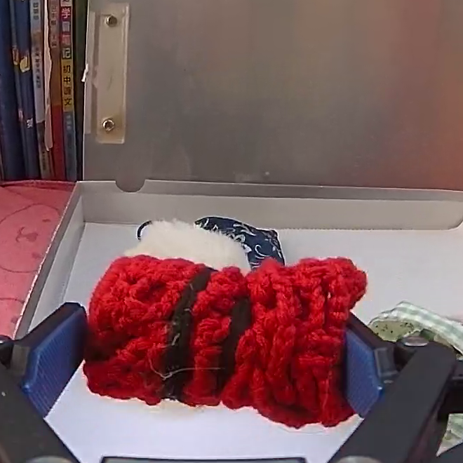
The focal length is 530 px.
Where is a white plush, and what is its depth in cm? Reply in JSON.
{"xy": [164, 236], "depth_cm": 27.2}
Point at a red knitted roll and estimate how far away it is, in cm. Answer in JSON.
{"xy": [285, 316], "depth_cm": 11.9}
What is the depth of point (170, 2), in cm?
35.3
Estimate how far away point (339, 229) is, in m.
0.373
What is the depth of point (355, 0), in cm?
35.5
